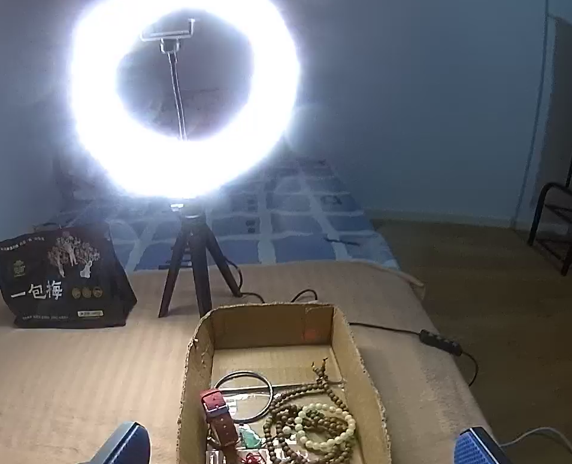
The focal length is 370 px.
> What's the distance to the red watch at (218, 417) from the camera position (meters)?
0.297 meters.
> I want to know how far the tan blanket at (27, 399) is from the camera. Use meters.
0.362 meters.
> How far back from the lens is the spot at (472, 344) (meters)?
0.963 meters.
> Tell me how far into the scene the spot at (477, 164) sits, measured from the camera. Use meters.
1.765 meters.
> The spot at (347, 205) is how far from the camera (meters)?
1.070 meters.
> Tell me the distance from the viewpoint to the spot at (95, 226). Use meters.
0.484 meters.
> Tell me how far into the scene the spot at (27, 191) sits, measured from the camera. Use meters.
0.959 meters.
